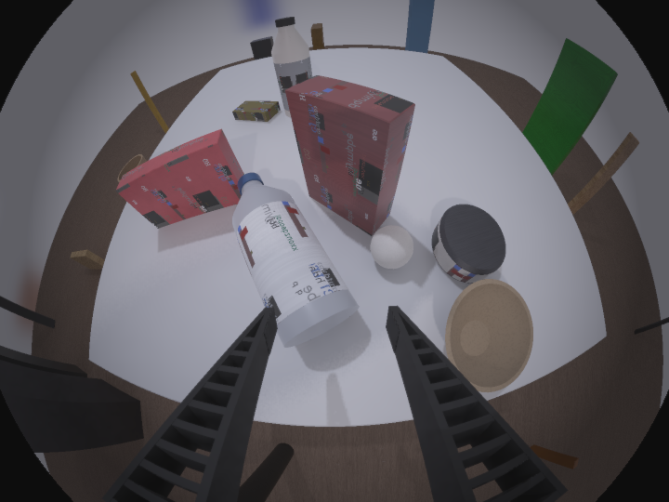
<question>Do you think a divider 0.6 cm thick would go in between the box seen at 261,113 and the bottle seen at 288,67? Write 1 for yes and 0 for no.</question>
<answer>1</answer>
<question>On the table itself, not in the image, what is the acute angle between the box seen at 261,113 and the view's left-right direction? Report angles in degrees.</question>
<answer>~24°</answer>
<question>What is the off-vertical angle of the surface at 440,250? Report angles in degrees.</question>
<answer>~1°</answer>
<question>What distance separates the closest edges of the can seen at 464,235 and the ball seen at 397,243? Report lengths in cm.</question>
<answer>~2.9 cm</answer>
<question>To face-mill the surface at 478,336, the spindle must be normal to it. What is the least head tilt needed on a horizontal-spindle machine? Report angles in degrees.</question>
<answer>~90°</answer>
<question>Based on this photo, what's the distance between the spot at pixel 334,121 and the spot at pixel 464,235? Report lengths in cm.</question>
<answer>~16.4 cm</answer>
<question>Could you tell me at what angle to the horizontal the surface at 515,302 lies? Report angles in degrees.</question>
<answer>~59°</answer>
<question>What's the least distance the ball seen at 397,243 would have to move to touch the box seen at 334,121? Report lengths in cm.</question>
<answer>~0.7 cm</answer>
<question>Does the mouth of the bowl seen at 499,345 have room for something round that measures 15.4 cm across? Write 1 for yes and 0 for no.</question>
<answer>0</answer>
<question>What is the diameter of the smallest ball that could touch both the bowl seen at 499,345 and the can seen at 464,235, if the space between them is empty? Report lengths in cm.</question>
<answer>~1.1 cm</answer>
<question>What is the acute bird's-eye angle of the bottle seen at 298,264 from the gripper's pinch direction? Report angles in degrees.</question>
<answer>~61°</answer>
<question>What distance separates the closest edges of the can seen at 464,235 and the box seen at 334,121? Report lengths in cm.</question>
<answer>~5.5 cm</answer>
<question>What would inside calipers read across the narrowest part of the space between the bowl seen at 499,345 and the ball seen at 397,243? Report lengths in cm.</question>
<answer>~5.8 cm</answer>
